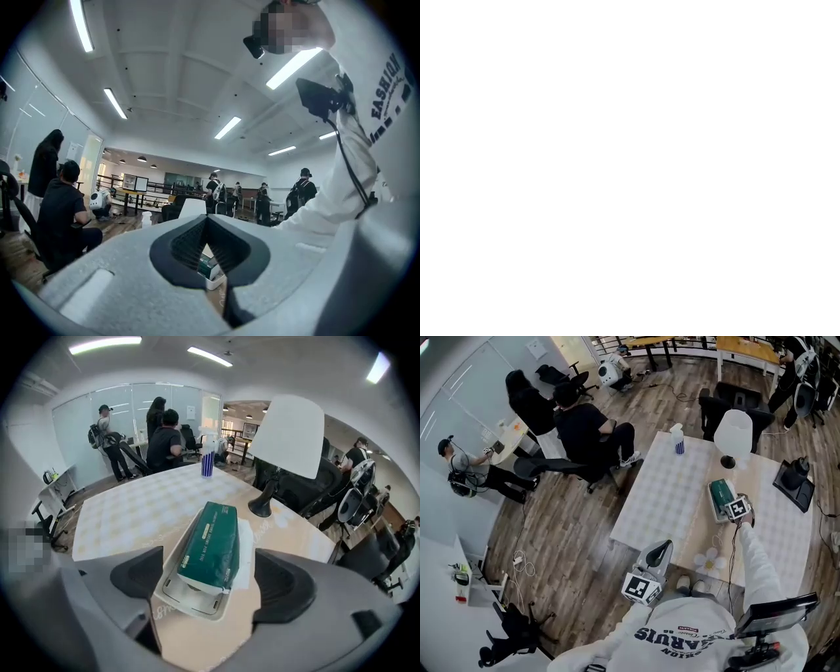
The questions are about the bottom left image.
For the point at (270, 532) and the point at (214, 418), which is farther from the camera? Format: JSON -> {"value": "point at (214, 418)"}
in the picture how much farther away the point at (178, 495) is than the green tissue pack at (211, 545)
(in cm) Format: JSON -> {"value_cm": 25}
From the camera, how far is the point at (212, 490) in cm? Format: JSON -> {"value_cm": 44}
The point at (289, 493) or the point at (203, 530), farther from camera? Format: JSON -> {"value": "point at (289, 493)"}
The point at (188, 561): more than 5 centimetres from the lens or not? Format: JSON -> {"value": true}
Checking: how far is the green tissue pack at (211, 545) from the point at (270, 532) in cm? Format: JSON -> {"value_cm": 24}
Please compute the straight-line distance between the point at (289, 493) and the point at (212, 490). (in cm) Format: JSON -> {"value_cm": 52}
